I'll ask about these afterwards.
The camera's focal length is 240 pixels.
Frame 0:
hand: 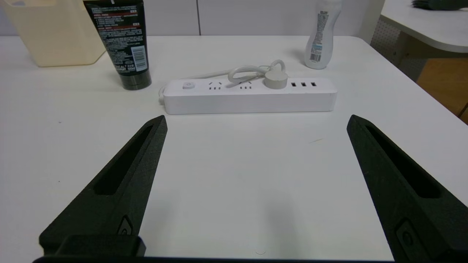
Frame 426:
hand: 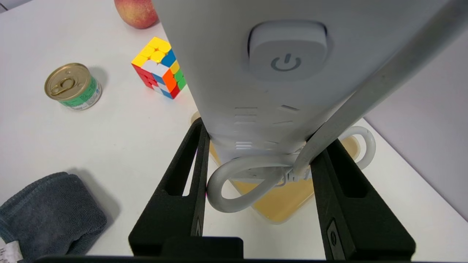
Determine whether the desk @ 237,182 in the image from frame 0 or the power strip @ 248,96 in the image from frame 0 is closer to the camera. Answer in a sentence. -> Comparing how far the desk @ 237,182 in the image from frame 0 and the power strip @ 248,96 in the image from frame 0 are from the camera, the nearer is the desk.
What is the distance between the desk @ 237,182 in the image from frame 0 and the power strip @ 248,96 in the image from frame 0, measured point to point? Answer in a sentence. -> The straight-line distance between the desk @ 237,182 in the image from frame 0 and the power strip @ 248,96 in the image from frame 0 is 125 millimeters.
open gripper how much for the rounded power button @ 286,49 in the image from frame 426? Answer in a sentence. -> From the image, the width of the rounded power button @ 286,49 in the image from frame 426 is estimated at 19 millimeters.
